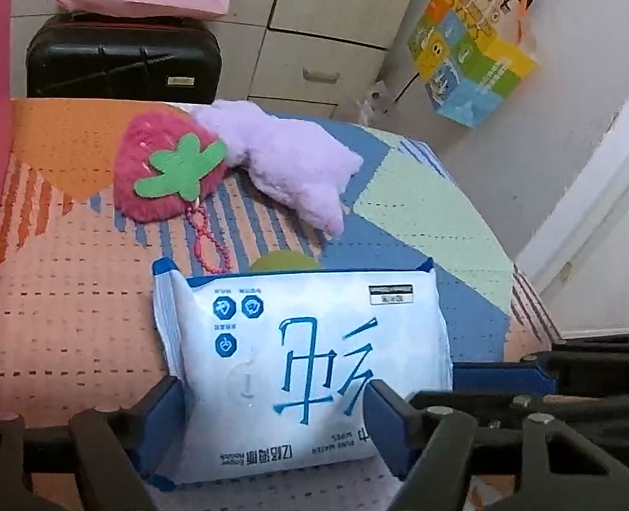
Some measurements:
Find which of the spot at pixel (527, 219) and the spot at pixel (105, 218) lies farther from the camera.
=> The spot at pixel (527, 219)
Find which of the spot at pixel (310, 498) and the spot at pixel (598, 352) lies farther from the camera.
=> The spot at pixel (598, 352)
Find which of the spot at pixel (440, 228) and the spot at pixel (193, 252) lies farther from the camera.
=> The spot at pixel (440, 228)
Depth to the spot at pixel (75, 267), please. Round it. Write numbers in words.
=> Nineteen centimetres
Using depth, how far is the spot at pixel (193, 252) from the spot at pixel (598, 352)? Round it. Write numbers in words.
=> Twenty centimetres
